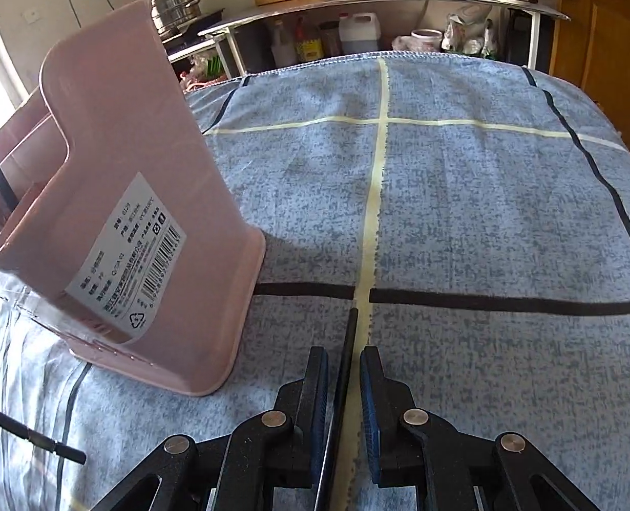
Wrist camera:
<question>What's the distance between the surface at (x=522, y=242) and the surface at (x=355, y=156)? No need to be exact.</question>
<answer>approximately 5 in</answer>
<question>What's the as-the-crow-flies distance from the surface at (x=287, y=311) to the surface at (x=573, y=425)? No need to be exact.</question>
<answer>approximately 5 in</answer>
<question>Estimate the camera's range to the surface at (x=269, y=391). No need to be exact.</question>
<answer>approximately 5 in</answer>
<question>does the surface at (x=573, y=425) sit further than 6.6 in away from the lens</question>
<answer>no</answer>
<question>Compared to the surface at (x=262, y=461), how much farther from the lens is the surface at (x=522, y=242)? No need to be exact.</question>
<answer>approximately 3 in</answer>
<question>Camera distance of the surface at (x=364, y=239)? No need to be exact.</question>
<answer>approximately 6 in</answer>
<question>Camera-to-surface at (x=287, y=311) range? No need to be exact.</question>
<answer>approximately 6 in</answer>
